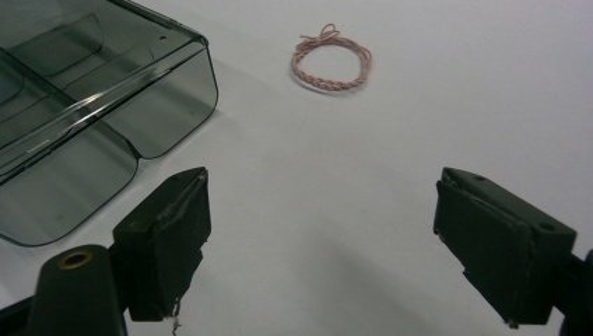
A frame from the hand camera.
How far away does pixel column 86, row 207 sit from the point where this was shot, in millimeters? approx. 149 mm
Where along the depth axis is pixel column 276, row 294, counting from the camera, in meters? approx. 0.132 m
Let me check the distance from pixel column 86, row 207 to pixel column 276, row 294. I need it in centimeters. approx. 10.3 cm
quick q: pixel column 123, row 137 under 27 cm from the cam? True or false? true
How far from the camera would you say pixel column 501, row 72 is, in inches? approx. 8.6 in
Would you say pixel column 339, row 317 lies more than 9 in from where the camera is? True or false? false
